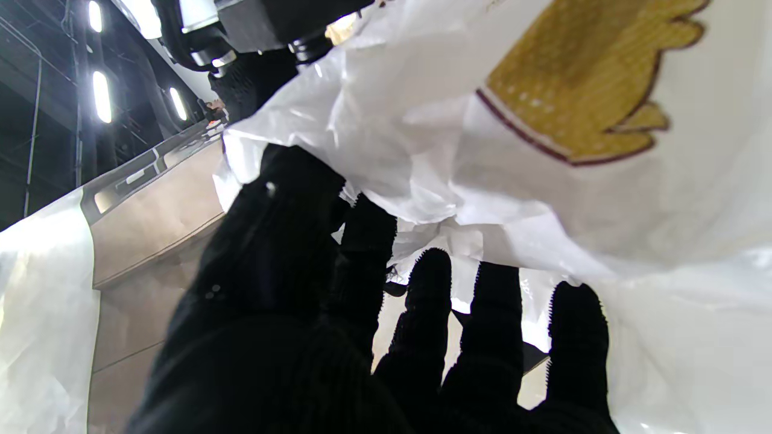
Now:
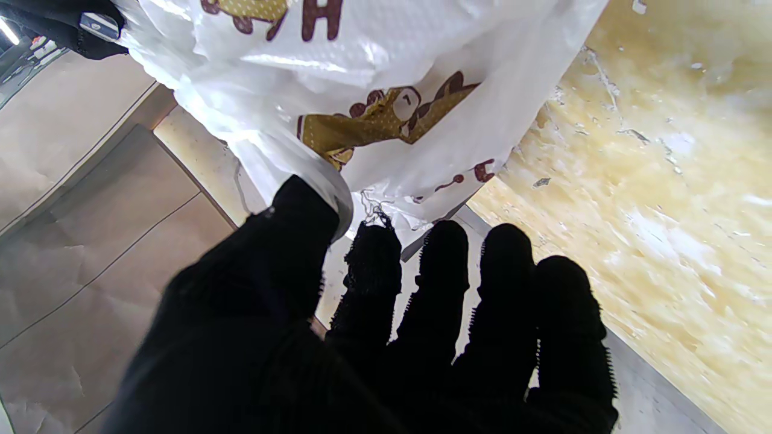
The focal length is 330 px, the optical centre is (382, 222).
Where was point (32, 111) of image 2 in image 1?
[192, 174]
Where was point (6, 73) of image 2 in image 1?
[185, 142]
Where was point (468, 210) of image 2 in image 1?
hidden
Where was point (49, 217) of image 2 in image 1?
[176, 260]
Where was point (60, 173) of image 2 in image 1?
[196, 225]
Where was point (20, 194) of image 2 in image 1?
[161, 237]
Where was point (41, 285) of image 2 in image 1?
[151, 318]
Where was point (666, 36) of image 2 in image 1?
out of view
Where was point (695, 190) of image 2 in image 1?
out of view
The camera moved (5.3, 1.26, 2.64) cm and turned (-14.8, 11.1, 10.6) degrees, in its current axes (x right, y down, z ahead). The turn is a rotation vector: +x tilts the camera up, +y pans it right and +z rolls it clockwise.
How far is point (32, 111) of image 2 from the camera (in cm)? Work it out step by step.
Same point in image 1: (192, 174)
Lens distortion: too large to triangulate
Depth ≈ 70.3 cm
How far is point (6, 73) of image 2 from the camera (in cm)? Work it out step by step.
Same point in image 1: (185, 142)
Lens distortion: too large to triangulate
Depth ≈ 71.8 cm
